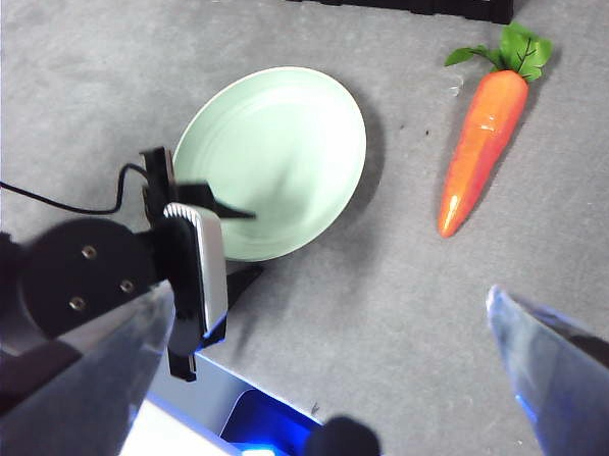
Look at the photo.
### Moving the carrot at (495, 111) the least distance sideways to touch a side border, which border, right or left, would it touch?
Right

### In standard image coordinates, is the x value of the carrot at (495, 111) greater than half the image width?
Yes

